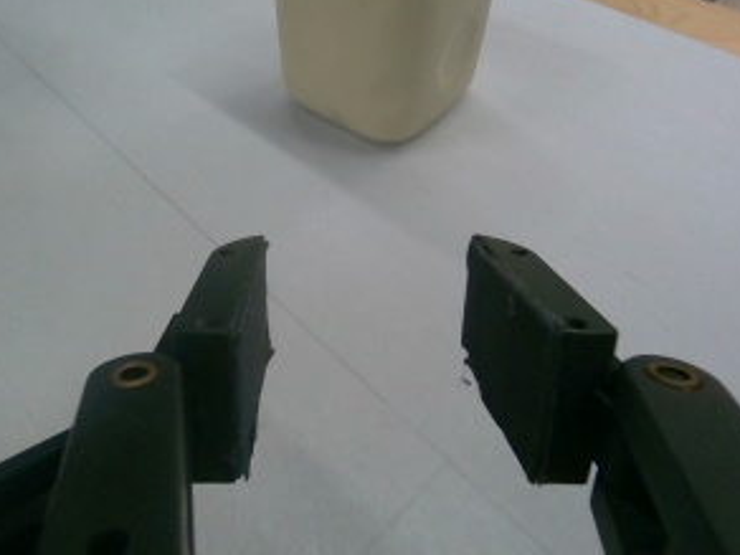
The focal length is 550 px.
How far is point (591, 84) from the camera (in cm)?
29.9
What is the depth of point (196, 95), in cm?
30.3
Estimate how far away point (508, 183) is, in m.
0.252
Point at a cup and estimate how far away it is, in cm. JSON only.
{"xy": [386, 34], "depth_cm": 21.7}
